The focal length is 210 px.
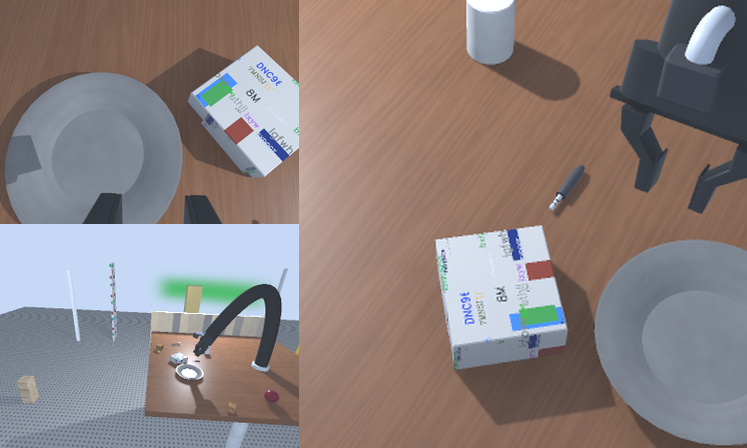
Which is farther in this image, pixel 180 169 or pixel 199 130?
pixel 199 130

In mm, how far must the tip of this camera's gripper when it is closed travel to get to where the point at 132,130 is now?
108

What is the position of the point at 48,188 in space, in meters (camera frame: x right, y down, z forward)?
(-0.084, 0.064, 0.175)

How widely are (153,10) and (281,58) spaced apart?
5.56 inches

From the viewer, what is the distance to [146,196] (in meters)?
0.165

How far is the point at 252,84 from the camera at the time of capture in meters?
0.165

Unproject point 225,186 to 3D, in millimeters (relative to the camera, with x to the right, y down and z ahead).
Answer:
(63, 62, 175)

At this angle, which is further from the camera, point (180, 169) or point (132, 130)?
point (132, 130)

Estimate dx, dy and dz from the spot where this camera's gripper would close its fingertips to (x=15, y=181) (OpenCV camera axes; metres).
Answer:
(-0.110, 0.012, 0.083)

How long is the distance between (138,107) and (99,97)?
1.49 inches

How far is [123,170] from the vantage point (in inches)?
7.05

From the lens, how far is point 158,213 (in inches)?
6.14

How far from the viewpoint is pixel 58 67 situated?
218 millimetres

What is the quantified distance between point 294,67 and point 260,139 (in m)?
0.100

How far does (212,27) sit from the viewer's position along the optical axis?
0.222 meters

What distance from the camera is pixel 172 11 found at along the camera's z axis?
0.757ft

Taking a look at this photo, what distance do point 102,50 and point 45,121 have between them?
9.1 cm

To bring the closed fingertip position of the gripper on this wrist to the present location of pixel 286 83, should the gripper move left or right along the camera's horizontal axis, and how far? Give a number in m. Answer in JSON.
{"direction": "right", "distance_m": 0.105}

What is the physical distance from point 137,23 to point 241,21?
0.111 meters

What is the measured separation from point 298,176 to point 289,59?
4.35 inches

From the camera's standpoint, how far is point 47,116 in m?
0.189

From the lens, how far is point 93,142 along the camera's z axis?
0.188 m

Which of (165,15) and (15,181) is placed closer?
(15,181)

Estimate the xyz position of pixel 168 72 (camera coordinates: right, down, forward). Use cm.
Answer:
(1.8, -4.0, 20.9)
